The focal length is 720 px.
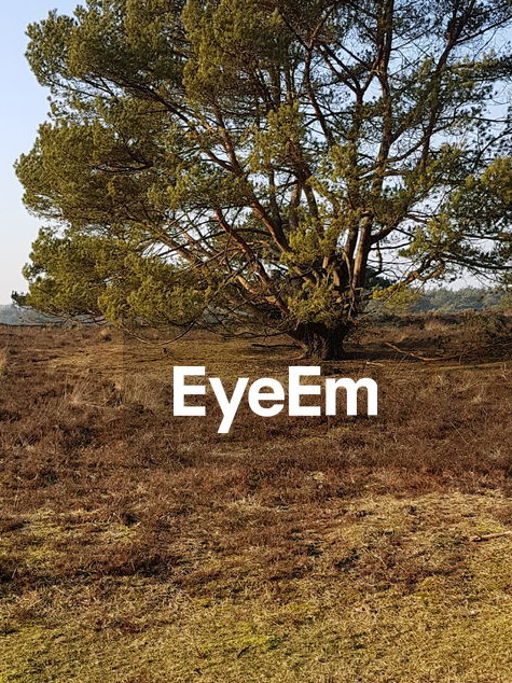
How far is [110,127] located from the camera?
62.2 ft

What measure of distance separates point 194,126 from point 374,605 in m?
16.5

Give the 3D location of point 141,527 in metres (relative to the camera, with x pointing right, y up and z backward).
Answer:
(-1.21, -1.99, -7.62)

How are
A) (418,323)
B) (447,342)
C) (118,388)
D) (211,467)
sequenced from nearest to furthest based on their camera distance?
1. (211,467)
2. (118,388)
3. (447,342)
4. (418,323)

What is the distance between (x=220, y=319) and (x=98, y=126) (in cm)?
584

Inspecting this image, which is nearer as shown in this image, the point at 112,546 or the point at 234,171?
the point at 112,546

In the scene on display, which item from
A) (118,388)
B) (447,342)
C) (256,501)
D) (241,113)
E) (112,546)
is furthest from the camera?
(447,342)

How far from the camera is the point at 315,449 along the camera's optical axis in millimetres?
10593

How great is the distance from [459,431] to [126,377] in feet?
30.1

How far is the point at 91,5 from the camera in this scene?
20.1m

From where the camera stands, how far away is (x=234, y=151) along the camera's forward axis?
63.1 feet

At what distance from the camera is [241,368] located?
19.8 m

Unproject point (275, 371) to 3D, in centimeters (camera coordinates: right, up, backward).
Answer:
(52, -81, -1901)

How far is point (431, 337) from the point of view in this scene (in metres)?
24.7

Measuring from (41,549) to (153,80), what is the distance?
15.3 m

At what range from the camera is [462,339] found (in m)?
24.1

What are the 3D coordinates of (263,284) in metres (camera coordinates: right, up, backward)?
(0.22, 1.50, -19.83)

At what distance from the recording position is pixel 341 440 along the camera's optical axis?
1123 centimetres

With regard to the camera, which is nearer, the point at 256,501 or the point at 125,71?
the point at 256,501

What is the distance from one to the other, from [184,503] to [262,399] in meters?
7.10

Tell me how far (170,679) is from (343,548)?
8.59 feet

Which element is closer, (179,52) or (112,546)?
(112,546)

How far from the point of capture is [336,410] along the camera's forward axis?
13601mm
